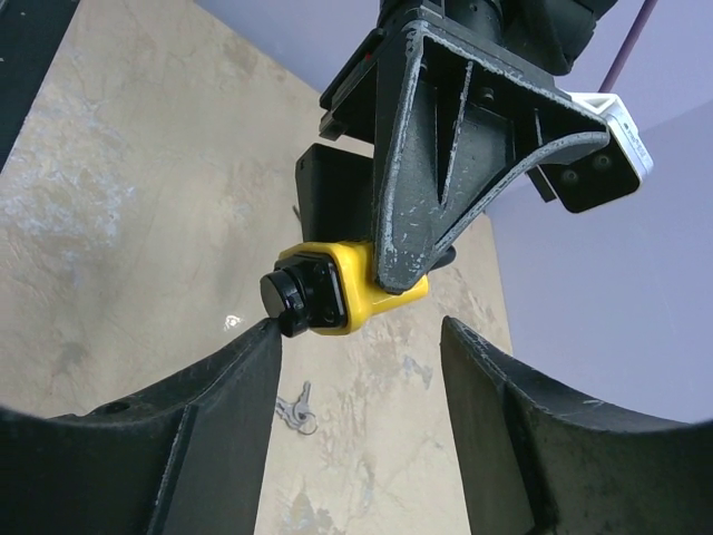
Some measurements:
Q: Work out whether point (360, 333) or point (508, 140) is the more distant one. Return JSON.
A: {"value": "point (360, 333)"}
Q: Which of point (181, 30) and point (215, 425) is at the greater distance from the camera? Return JSON.
A: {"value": "point (181, 30)"}
Q: Between point (254, 205) and point (360, 333), what's the distance (mm)? Return JSON.
A: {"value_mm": 179}
Q: Compute the depth of point (548, 243) in camera coordinates. Give it in mm. Return JSON.
A: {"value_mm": 762}
Q: I wonder if point (254, 205) is further away from the camera than point (84, 151). Return JSON.
A: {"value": true}
Q: Measure point (181, 30) to point (215, 425), straight line. Give it in mm. Return JSON.
A: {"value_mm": 488}
